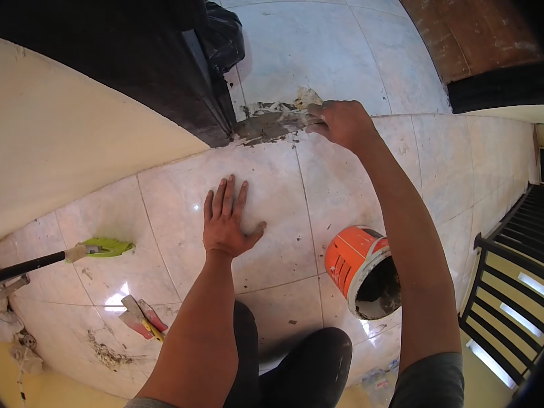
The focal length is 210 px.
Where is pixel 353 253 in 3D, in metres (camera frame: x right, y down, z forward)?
(0.177, 0.107, 0.421)

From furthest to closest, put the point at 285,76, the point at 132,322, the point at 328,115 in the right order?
1. the point at 132,322
2. the point at 285,76
3. the point at 328,115

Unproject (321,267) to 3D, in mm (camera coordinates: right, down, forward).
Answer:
(136, 172, 548)

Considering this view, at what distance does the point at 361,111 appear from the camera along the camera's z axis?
332 millimetres

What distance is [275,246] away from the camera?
0.518 meters

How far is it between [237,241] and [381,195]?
0.311 metres

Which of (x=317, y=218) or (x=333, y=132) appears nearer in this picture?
(x=333, y=132)

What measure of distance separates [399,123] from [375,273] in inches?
17.15

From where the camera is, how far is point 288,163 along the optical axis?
1.599ft

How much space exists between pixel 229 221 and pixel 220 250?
0.220ft

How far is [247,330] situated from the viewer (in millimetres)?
421

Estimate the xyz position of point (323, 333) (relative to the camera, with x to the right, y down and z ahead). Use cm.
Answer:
(16.0, 38.0, 52.3)

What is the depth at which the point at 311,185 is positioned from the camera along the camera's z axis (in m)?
0.504

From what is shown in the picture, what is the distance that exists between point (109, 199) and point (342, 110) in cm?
59.0

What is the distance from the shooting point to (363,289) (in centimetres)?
49.1

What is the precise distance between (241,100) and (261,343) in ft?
2.340

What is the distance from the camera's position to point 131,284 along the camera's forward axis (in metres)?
0.490

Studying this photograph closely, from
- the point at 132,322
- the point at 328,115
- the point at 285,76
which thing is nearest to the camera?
the point at 328,115

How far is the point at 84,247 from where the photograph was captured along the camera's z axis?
321mm

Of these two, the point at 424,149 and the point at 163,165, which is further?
the point at 424,149

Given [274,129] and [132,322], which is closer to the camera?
[274,129]

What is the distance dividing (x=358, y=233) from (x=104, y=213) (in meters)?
0.670

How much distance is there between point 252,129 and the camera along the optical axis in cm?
45.5
